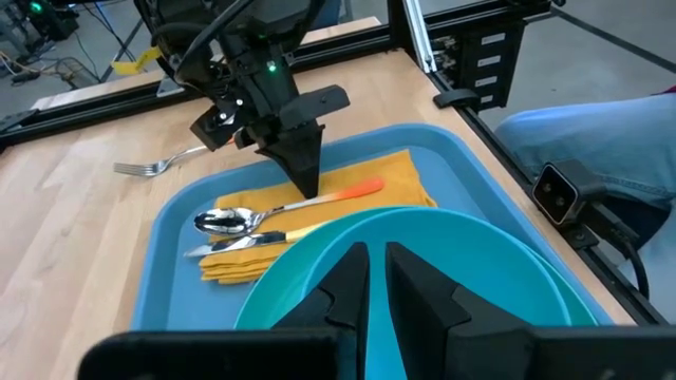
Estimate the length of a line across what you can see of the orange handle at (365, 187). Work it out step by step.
True size ≈ 5.5 cm
Edges: (335, 197), (384, 181)
Size in the image = √((384 − 335)² + (197 − 181)²) = 52 px
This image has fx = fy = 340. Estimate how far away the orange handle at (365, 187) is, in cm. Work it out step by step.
Depth = focal length × true size / size in the image = 340 × 5.5 / 52 = 36.0 cm
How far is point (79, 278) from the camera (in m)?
0.356
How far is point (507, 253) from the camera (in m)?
0.212
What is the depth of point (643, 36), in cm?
198.4
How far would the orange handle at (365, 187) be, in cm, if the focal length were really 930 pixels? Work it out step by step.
Depth = focal length × true size / size in the image = 930 × 5.5 / 52 = 98.4 cm
